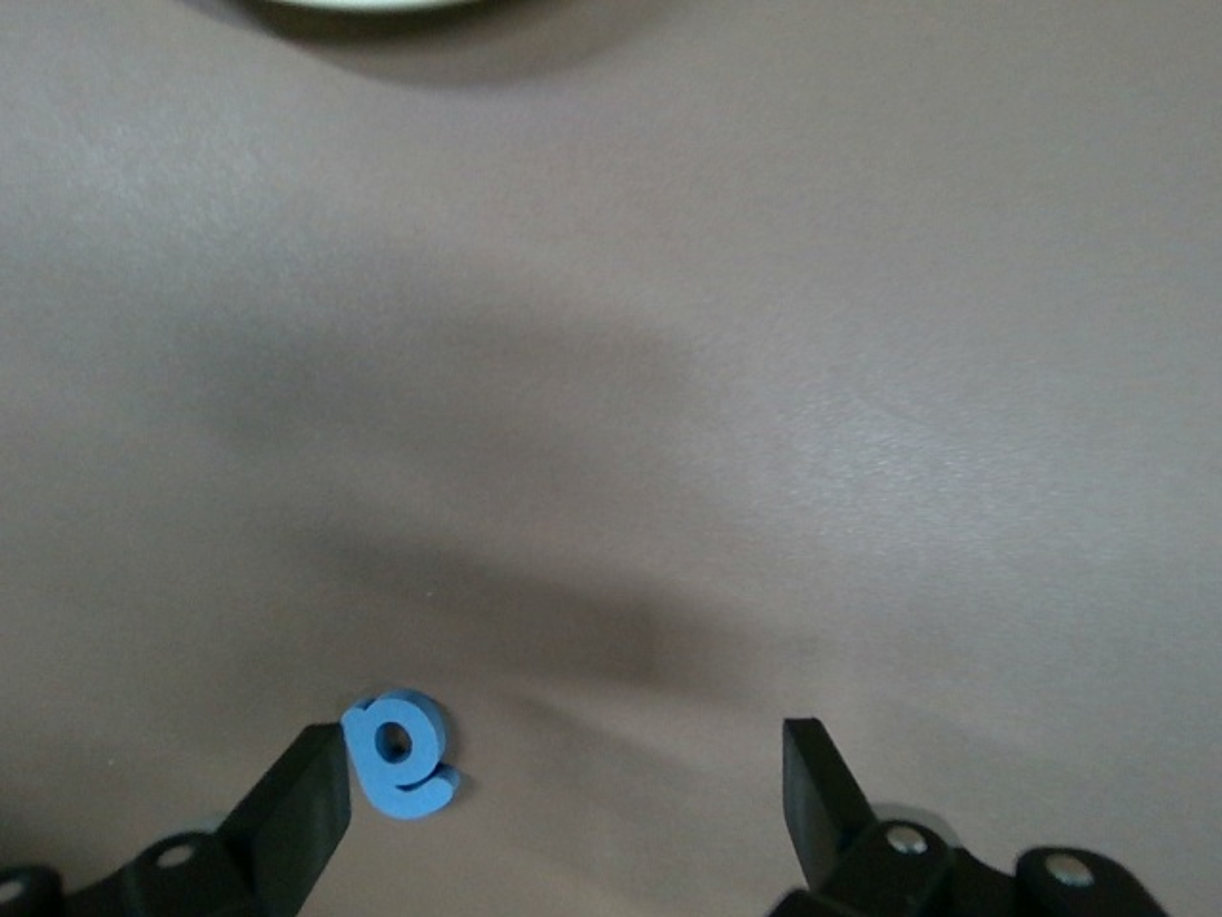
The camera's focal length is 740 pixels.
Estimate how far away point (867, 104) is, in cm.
18.4
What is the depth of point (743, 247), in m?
0.187
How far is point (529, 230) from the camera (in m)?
0.188
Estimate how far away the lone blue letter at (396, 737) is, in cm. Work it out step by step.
Real size ≈ 3.4 cm
Edge pixels: (385, 693), (417, 817)
Size in pixels = √((417 - 385)² + (817 - 693)²) = 128 px
Distance = focal length × real size / size in pixels = 740 × 3.4 / 128 = 19.7 cm
